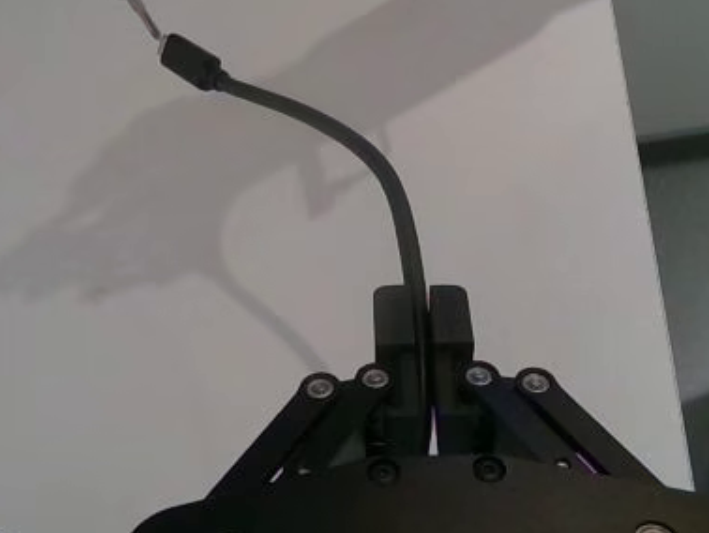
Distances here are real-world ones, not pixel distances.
I'd like to know the distance between the point at 544,167 and the point at 436,181. No need to be exact. Looks like 2 inches.
Camera distance of the point at 544,167? No need to be exact. I'd estimate 13 inches.
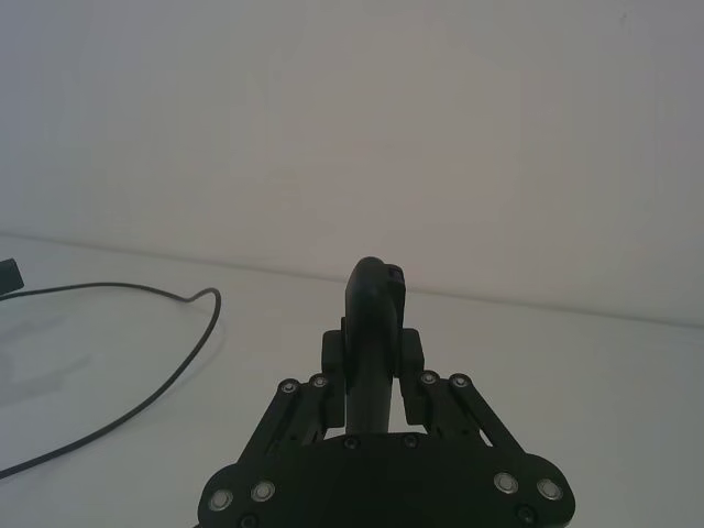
I'd like to know the distance between the point at 652,414 and the point at 252,51. No need to be exact. Looks like 19 inches.
Camera distance of the point at 208,359? No need to be exact. I'd estimate 15 inches.
